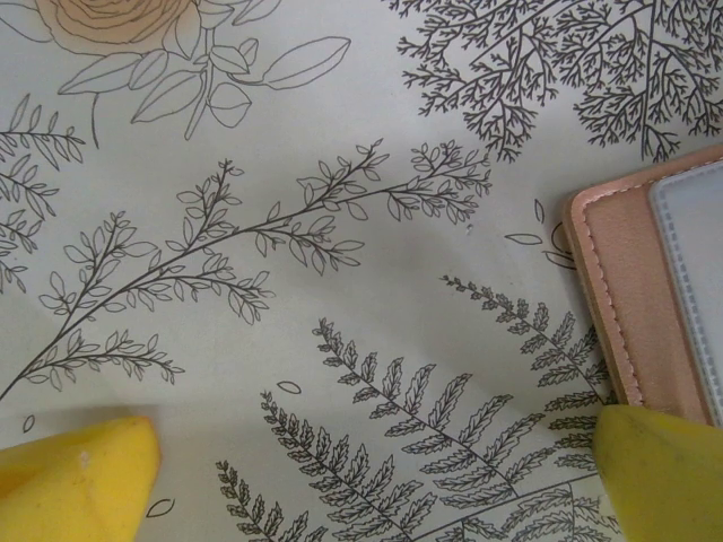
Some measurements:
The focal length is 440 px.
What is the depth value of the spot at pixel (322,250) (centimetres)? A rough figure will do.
10

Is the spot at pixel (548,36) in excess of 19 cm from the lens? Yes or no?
No

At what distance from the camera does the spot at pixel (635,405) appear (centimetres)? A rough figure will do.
9

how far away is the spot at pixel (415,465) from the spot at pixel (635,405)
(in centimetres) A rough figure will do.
5

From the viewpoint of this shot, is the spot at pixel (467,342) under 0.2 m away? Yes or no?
Yes

